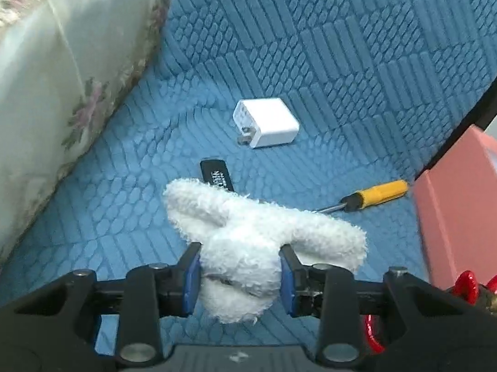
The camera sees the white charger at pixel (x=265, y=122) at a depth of 35 centimeters.
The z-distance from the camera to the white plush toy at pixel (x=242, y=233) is 15 centimeters.
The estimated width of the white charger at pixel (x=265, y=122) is 6 centimeters.
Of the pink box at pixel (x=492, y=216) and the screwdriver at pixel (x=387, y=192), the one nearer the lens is the pink box.
